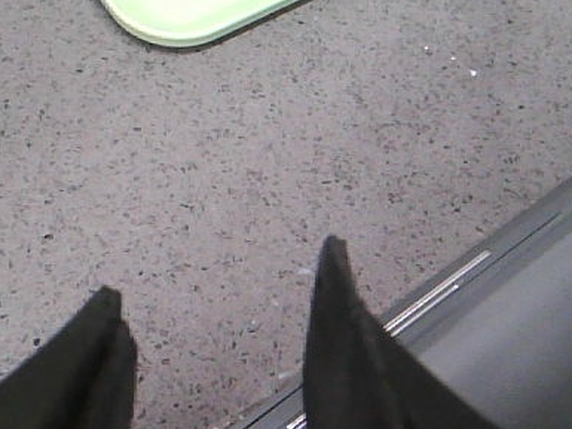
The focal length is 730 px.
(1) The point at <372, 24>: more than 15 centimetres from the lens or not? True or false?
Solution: True
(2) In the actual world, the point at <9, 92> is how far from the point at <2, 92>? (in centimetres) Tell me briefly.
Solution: Around 0.3 centimetres, point to point.
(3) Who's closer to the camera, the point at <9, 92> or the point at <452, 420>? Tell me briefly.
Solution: Closer: the point at <452, 420>
